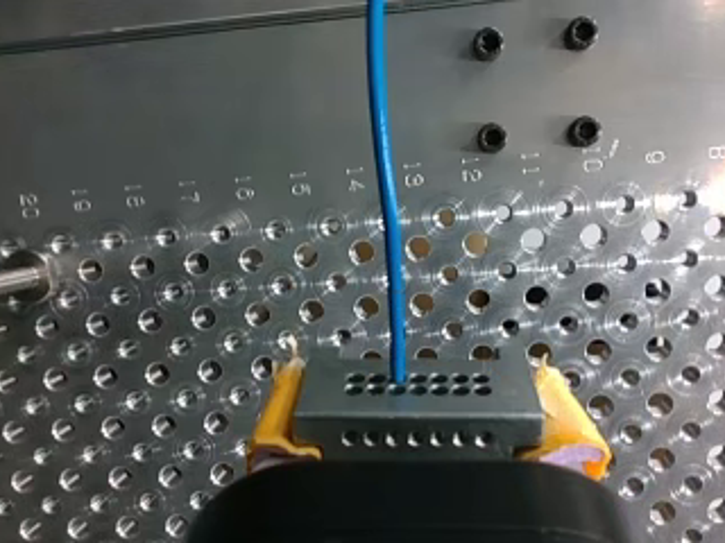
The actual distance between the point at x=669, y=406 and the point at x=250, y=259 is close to 15.7 cm.
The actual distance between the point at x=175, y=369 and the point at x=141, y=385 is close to 1.5 cm.
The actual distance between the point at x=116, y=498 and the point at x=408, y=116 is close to 18.1 cm.
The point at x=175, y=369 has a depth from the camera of 25.7 cm.
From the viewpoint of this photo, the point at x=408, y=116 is 23.2 cm away.
